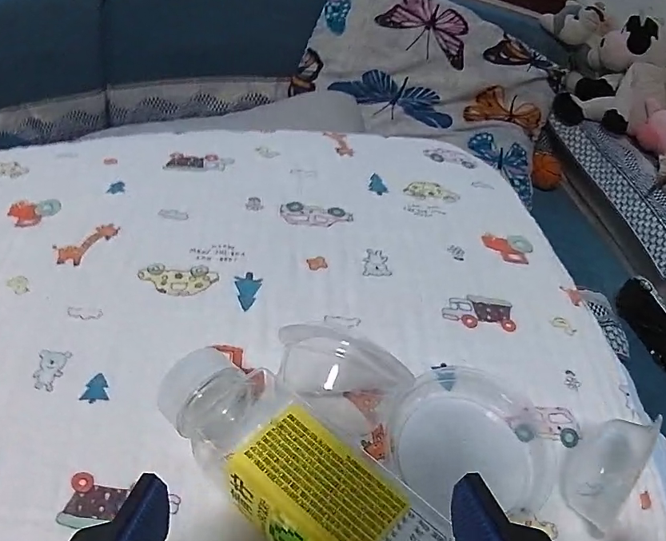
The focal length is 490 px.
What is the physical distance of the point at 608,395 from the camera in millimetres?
285

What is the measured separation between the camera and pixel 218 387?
196mm

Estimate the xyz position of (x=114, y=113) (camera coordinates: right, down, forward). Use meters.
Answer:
(-0.500, -0.389, 1.042)

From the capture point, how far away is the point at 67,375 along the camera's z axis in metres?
0.233

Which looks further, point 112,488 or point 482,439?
point 482,439

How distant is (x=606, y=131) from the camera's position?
1.026m

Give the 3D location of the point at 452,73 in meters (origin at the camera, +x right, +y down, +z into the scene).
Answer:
(0.260, -0.439, 1.000)

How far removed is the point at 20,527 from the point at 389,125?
96.1 cm

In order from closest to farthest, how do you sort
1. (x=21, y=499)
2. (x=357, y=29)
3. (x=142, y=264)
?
(x=21, y=499) < (x=142, y=264) < (x=357, y=29)

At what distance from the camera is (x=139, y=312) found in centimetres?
27.3

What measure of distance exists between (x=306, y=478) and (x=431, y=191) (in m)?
0.308

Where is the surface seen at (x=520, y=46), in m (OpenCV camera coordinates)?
(0.448, -0.555, 1.045)

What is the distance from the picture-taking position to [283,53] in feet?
3.398

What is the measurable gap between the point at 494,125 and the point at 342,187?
767mm

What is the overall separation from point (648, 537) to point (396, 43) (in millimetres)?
985

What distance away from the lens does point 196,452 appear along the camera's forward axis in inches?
8.50

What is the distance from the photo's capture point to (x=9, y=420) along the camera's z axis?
20.6cm

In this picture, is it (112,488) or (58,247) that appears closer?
(112,488)

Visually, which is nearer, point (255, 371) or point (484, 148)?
point (255, 371)

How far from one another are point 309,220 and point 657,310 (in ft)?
2.337

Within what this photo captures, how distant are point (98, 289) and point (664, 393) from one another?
2.761ft

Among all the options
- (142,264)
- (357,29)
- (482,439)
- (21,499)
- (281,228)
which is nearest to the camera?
(21,499)

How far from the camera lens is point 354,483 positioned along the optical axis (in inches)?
6.49
